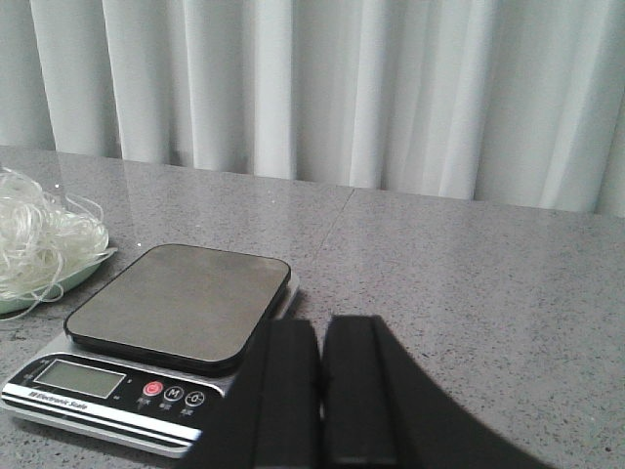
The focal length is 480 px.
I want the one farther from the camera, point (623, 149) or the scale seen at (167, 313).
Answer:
point (623, 149)
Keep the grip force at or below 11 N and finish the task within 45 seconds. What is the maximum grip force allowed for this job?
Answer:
11 N
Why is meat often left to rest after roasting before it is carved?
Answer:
Resting helps the meat keep more of its juices when it is cut.
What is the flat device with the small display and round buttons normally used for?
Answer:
It is normally used for weighing things, such as ingredients.
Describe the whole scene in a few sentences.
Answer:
A digital scale with a grey platform sits on a speckled grey countertop, with dark gripper fingers at the bottom of the view. To its left is a green dish holding a tangle of pale, thin strands. A white, pleated curtain-like backdrop hangs behind the counter.
